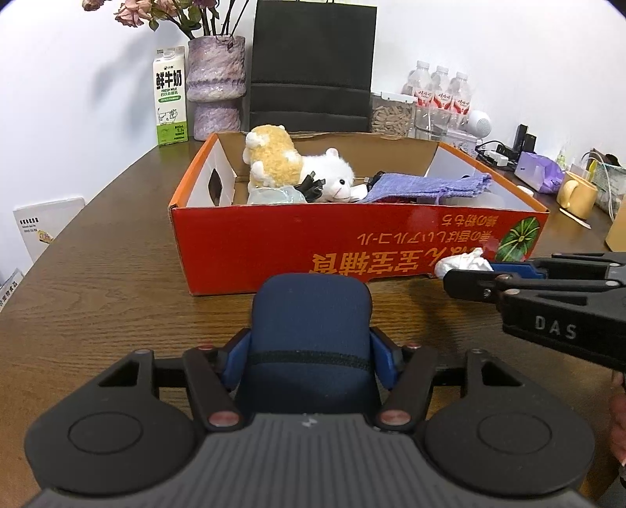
**in the picture how much farther away the spot at <310, 172> is than the spot at <321, 263>
a: 8 cm
b: 5 cm
c: 3 cm
d: 13 cm**
a: 8 cm

**From the camera, how far is the spot at <427, 64>?
a: 56 cm
b: 80 cm**
a: 56 cm

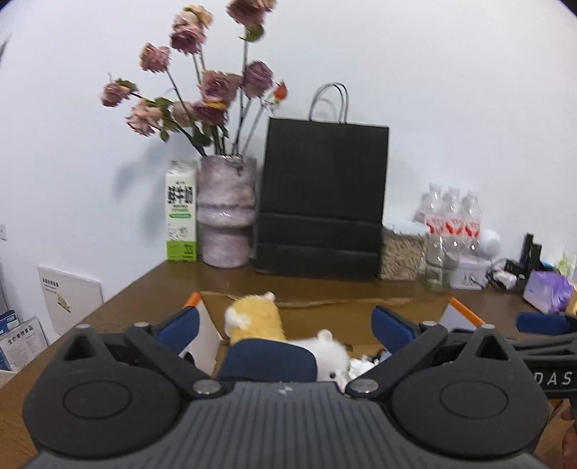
**in the picture how much farther away the spot at <92, 192> is than the spot at <219, 325>
a: 60 cm
b: 38 cm
c: 16 cm
d: 24 cm**
b: 38 cm

**From the camera, how far is the spot at <386, 279>?
a: 188 cm
b: 57 cm
c: 126 cm
d: 85 cm**
b: 57 cm

